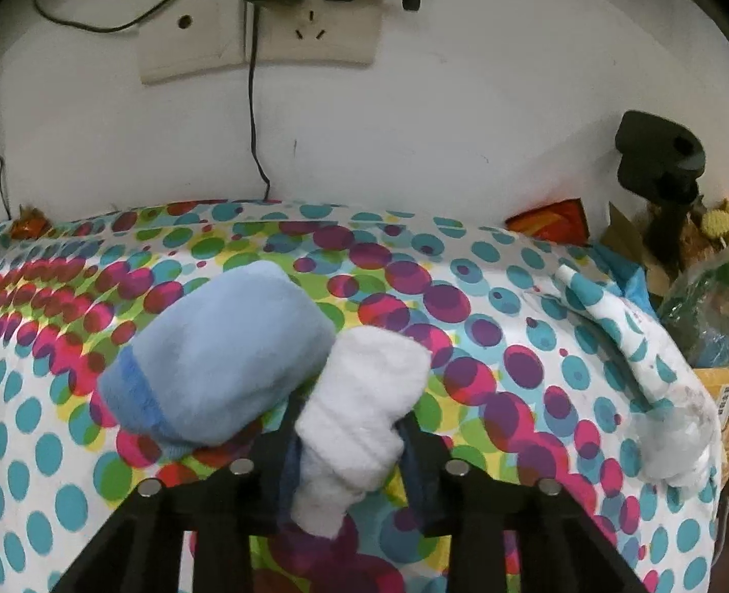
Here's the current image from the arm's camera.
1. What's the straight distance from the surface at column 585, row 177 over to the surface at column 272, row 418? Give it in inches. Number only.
11.9
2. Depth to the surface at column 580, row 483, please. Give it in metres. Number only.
0.108
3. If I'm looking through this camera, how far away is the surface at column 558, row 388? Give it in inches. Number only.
5.8
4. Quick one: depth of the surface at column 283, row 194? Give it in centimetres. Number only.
23.8
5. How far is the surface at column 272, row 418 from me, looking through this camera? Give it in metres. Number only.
0.123
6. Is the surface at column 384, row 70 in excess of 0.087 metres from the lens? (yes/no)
yes
